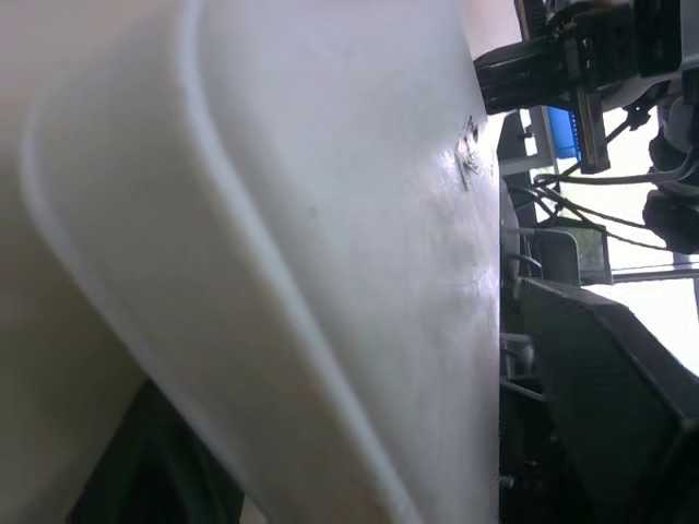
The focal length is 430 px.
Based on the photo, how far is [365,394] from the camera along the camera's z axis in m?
0.062

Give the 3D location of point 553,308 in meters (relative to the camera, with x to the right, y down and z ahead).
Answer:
(0.039, 0.009, 0.082)

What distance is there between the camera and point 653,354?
0.063 meters

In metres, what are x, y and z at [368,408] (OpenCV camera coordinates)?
(0.003, 0.021, 0.062)

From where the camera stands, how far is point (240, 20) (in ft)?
0.182

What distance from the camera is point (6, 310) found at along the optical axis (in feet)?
0.231

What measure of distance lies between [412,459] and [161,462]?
0.038m

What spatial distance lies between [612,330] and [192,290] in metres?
0.062

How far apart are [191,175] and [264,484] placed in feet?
0.149

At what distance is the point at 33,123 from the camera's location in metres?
0.060

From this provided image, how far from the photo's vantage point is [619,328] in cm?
6.7

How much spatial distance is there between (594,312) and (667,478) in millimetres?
25

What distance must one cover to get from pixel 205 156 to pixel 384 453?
4.7cm

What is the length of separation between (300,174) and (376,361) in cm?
2.9

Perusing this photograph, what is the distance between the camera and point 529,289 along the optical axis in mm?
91

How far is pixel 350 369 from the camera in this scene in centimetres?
6.0

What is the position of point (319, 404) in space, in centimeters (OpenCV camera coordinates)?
(-0.4, 1.9, 5.8)

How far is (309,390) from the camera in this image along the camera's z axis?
0.057 m
